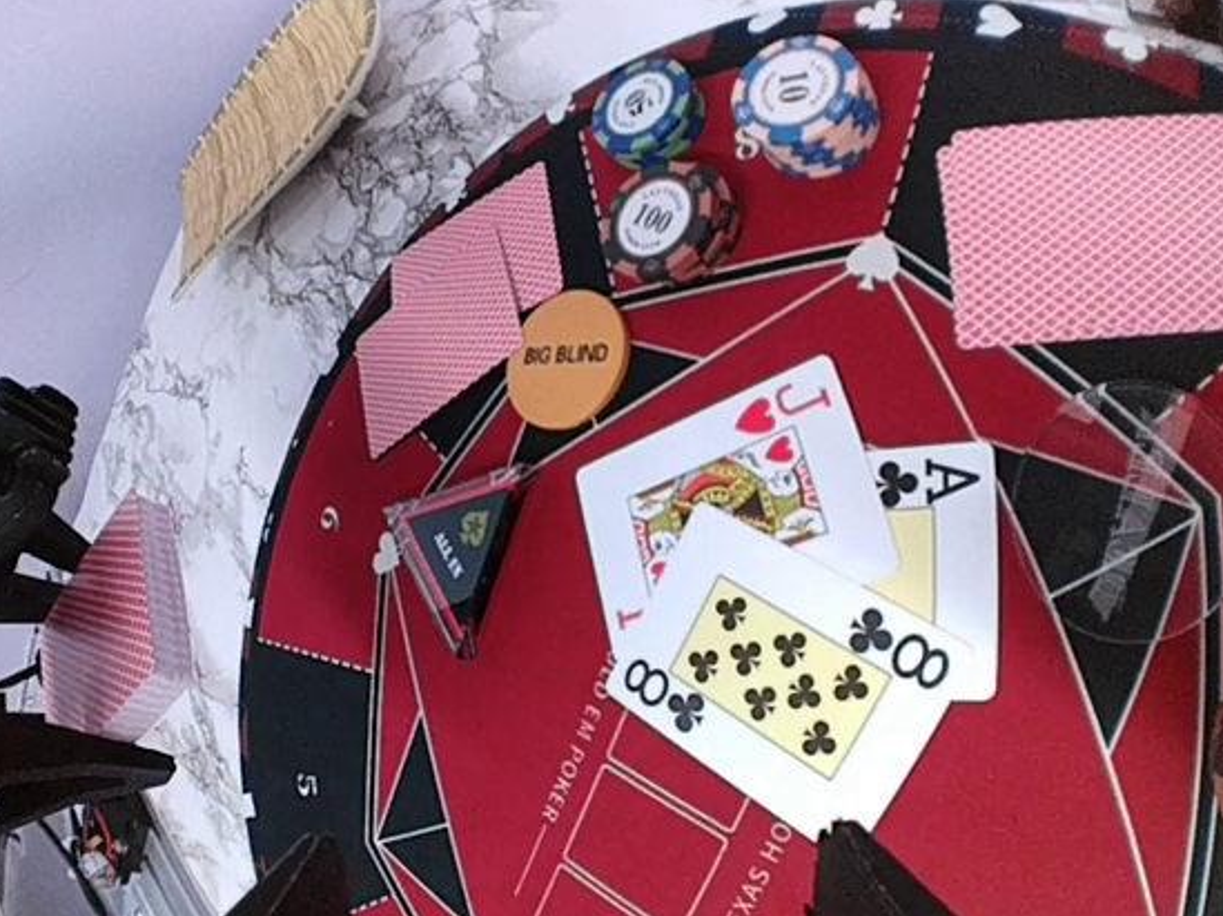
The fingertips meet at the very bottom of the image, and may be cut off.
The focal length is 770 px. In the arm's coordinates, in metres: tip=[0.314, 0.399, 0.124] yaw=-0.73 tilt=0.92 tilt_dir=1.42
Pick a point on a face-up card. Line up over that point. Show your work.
Face-up card: at (778, 669)
Where the gripper would land: (831, 779)
Gap right in the image ≈ -0.013 m
Gap up in the image ≈ 0.030 m
Image right, in the arm's axes = (cos(yaw), sin(yaw)) = (cos(-0.73), sin(-0.73)) = (0.745, -0.667)
Image up, in the arm's axes = (-sin(yaw), cos(yaw)) = (0.667, 0.745)
Move = gap right · image right + gap up · image up = -0.013 · (0.745, -0.667) + 0.030 · (0.667, 0.745) = (0.010, 0.031) m
Target = tip + move = (0.314, 0.399) + (0.010, 0.031) = (0.324, 0.430) m
Distance to move = √(0.010² + 0.031²) = 0.033 m
Lined up already (within 0.02 m)? 0.033 ≥ 0.02, so no
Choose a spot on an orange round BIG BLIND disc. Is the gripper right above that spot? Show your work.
Orange round BIG BLIND disc: at (571, 366)
Where the gripper would land: (831, 779)
Gap right in the image ≈ -0.076 m
Gap up in the image ≈ 0.130 m
Image right, in the arm's axes = (cos(yaw), sin(yaw)) = (cos(-0.73), sin(-0.73)) = (0.745, -0.667)
Image up, in the arm's axes = (-sin(yaw), cos(yaw)) = (0.667, 0.745)
Move = gap right · image right + gap up · image up = -0.076 · (0.745, -0.667) + 0.130 · (0.667, 0.745) = (0.030, 0.148) m
Target = tip + move = (0.314, 0.399) + (0.030, 0.148) = (0.344, 0.547) m
Distance to move = √(0.030² + 0.148²) = 0.151 m
Lined up (within 0.02 m)? 0.151 ≥ 0.02, so no
